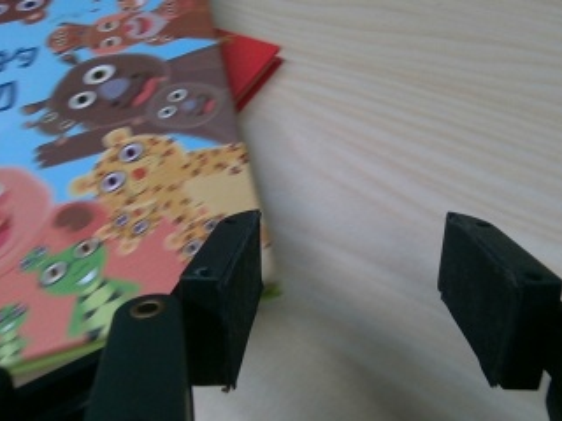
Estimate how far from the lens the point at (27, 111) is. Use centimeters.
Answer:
16.4
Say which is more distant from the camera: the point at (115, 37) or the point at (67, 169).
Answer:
point at (115, 37)
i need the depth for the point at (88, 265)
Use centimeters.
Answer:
12.1
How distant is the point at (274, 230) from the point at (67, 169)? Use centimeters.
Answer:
7.8
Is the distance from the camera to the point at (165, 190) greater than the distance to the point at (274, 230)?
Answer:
No.
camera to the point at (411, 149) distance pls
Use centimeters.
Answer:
16.4
